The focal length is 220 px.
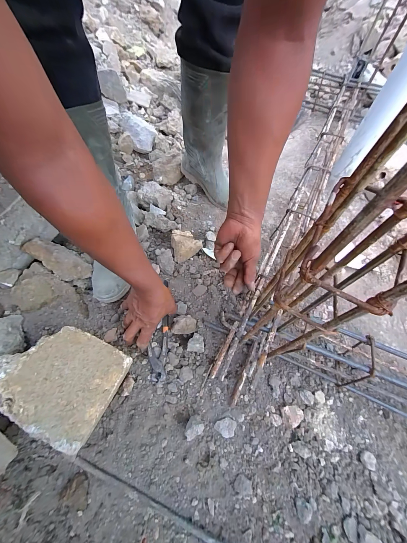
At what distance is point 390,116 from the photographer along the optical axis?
0.589m

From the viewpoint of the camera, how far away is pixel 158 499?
360 mm

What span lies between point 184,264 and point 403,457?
24.49 inches

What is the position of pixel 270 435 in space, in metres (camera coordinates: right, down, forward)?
(0.130, 0.316, 0.428)

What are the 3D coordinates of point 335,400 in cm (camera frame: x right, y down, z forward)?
(28.2, 27.7, 47.6)

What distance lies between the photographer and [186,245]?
0.613 meters

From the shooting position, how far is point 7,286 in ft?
1.591

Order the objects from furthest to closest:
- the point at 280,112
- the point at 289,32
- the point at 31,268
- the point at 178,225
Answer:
the point at 178,225 → the point at 31,268 → the point at 280,112 → the point at 289,32

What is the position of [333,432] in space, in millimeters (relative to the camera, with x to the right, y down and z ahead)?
(263, 326, 449)

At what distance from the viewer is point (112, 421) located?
40.7 centimetres

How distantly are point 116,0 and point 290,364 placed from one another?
71.24 inches

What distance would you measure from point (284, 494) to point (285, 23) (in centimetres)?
67.7

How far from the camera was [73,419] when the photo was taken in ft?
1.138

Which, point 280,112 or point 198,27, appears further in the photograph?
point 198,27

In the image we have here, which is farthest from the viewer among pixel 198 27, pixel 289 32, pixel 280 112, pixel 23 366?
pixel 198 27

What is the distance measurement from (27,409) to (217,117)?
70.2 centimetres

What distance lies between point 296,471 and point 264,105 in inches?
23.68

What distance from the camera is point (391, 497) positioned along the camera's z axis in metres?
0.411

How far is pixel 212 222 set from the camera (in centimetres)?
72.3

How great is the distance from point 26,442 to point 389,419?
69.3cm

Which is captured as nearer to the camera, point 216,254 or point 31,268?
point 216,254

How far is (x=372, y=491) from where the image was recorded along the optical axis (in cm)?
40.8
